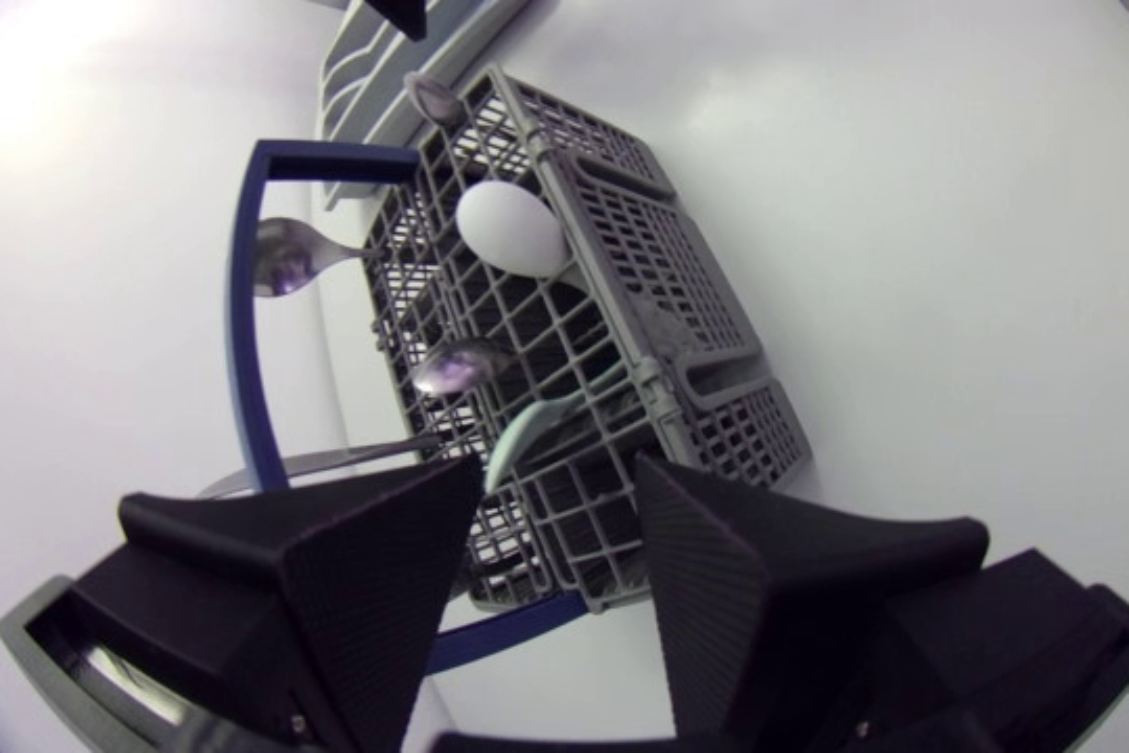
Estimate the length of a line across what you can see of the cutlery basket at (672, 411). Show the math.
True size ~ 17.7 cm
Opposite edges: (404, 412), (713, 258)
Size in pixels = sqrt((713 - 404)**2 + (412 - 258)**2) = 345 px
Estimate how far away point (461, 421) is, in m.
0.204
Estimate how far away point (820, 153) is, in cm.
20.3
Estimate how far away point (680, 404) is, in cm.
13.5
